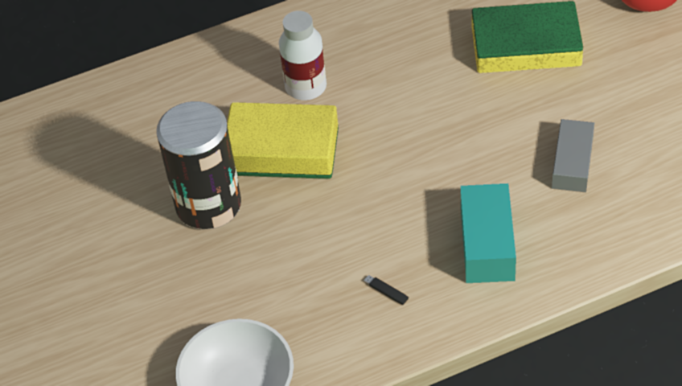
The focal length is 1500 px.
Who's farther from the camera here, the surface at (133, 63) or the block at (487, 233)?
surface at (133, 63)
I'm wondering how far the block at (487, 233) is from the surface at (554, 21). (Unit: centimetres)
29
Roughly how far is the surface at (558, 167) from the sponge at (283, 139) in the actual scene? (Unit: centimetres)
27
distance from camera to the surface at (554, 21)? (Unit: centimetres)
157
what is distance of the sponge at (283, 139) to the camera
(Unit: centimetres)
149
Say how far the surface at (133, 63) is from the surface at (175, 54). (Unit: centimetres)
5
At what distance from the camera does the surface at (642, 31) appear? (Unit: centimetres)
159
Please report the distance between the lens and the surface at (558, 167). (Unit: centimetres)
146
